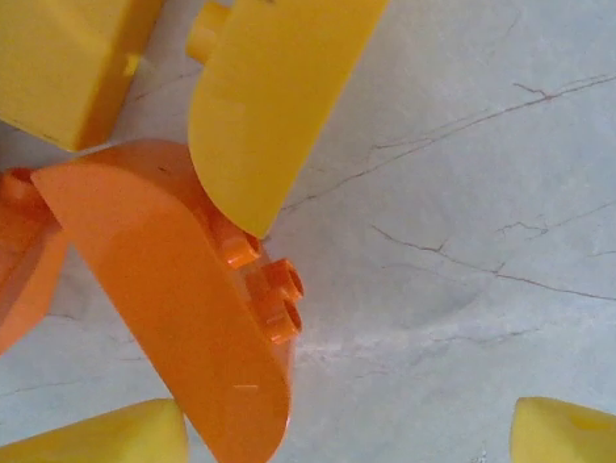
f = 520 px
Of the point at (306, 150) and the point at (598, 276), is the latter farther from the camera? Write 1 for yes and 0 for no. 1
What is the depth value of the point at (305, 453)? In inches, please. 5.1 inches.
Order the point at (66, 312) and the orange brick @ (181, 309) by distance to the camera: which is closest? The orange brick @ (181, 309).
